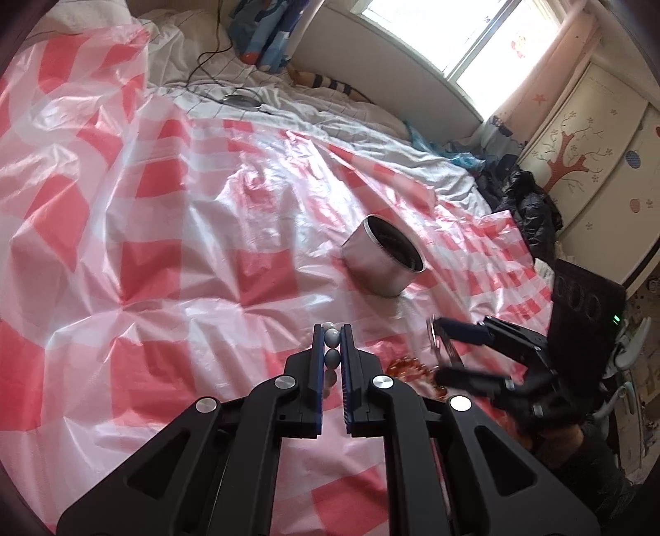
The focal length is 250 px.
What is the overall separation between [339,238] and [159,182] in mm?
227

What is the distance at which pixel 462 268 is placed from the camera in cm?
46.0

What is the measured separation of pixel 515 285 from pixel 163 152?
0.876 metres

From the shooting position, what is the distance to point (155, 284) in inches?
6.61

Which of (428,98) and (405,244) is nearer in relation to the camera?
(405,244)

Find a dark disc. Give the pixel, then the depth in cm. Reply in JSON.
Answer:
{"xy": [241, 100], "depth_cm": 49.7}

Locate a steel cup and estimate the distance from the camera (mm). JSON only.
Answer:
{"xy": [384, 260], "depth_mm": 270}

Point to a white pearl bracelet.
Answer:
(331,338)

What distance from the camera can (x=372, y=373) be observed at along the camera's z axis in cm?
8.7

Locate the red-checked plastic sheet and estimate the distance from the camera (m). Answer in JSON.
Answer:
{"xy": [165, 268], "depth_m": 0.177}

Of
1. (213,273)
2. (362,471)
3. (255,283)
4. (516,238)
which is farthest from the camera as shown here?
(516,238)

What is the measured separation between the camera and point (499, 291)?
504 mm

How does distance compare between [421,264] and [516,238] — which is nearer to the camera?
[421,264]

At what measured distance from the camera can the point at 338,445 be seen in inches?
5.42

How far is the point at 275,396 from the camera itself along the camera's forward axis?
0.073 metres

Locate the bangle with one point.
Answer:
[437, 336]

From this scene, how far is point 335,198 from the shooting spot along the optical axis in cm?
39.5

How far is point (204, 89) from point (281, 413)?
2.291 feet

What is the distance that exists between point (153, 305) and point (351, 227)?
0.279m

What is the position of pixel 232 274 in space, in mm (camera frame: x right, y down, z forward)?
(-85, 6, 217)

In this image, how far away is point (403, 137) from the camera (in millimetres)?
986

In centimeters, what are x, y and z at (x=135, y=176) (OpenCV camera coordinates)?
(-20.2, -9.7, 19.8)

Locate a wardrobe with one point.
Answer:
(598,136)
